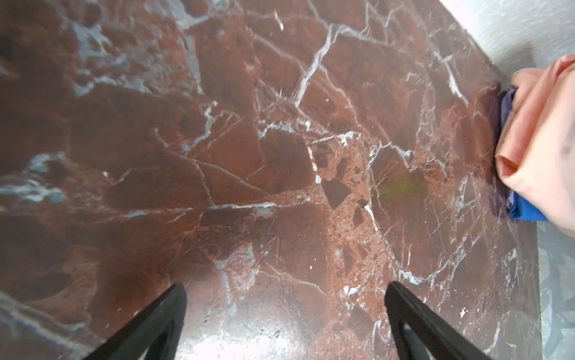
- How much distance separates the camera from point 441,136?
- Approximately 0.261m.
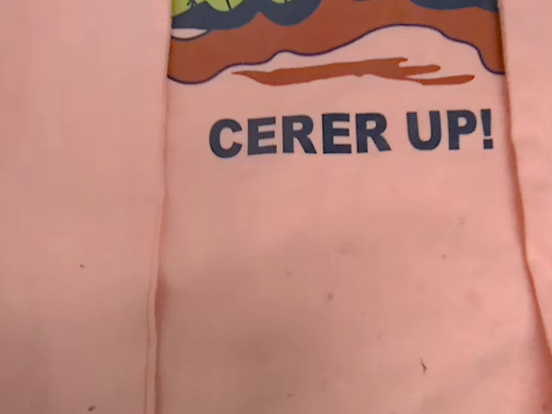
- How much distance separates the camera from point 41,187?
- Approximately 0.185m.
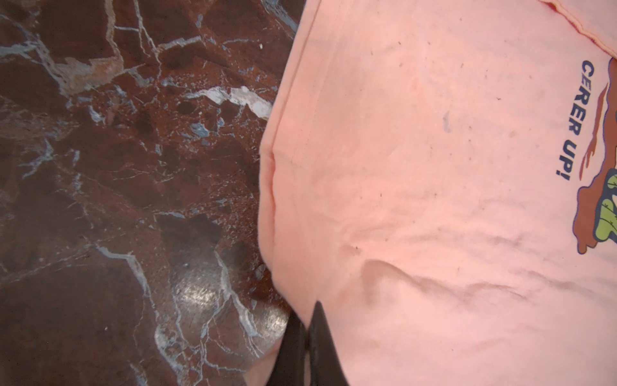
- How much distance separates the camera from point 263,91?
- Approximately 0.142m.
